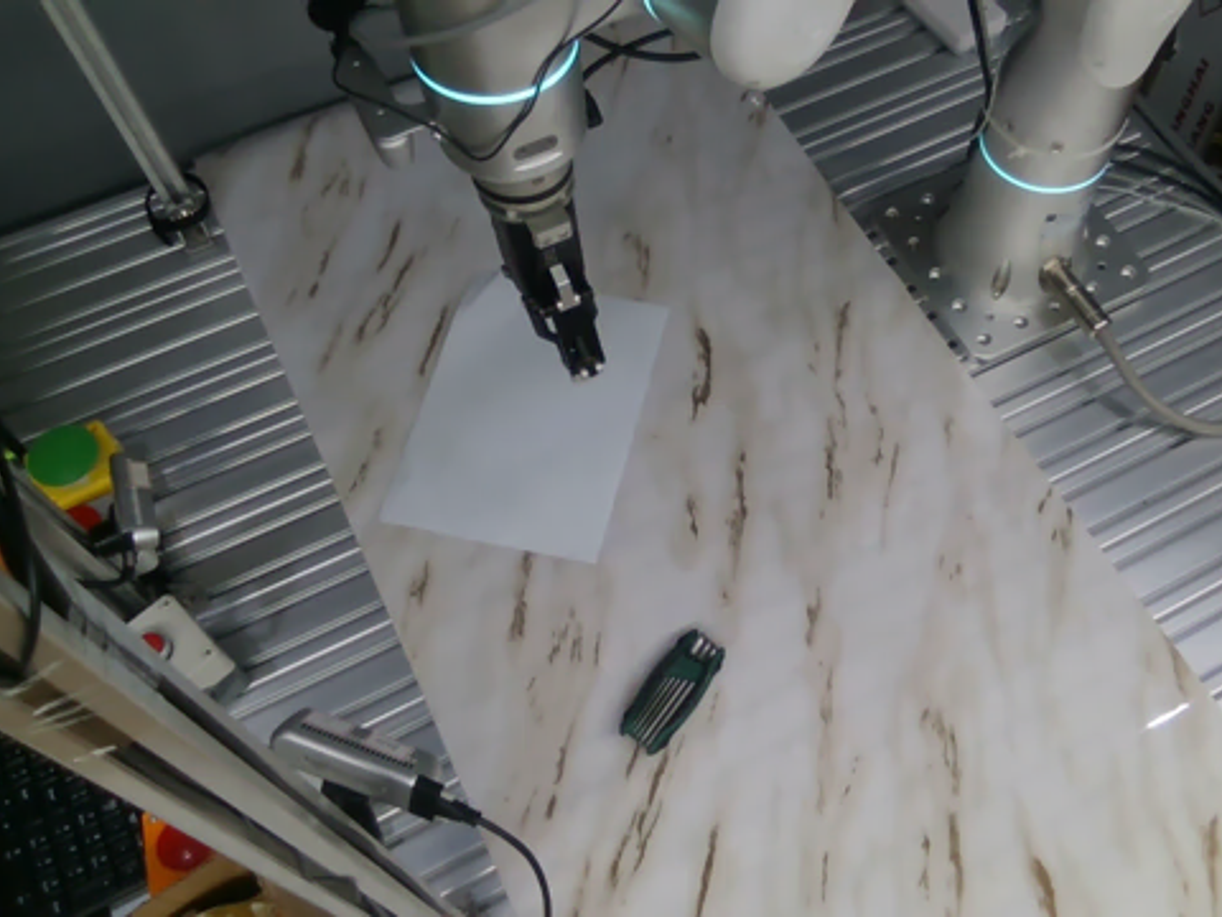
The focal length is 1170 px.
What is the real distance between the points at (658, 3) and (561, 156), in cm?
13.2
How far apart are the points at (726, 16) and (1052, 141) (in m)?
0.501
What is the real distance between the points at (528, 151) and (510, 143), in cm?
1.4
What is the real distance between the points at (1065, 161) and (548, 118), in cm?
53.1
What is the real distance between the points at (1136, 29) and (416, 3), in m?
0.566
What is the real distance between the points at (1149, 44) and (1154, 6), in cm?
5.2
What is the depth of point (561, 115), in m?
0.724
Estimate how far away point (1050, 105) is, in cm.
100.1
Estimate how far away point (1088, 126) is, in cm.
101.5
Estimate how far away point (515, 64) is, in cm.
66.6
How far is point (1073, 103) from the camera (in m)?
0.991
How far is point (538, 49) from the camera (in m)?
0.667
